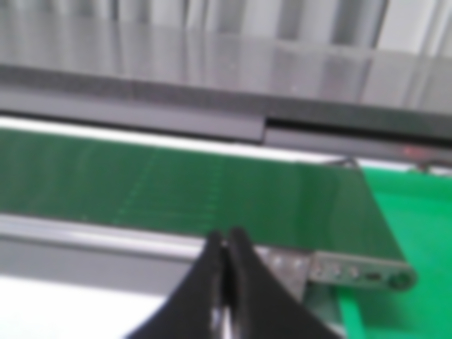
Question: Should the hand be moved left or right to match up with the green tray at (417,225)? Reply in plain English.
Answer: For alignment with the green tray at (417,225), the direction of travel is right.

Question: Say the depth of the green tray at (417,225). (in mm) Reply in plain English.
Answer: The distance from the camera to the green tray at (417,225) comes out to 434 mm.

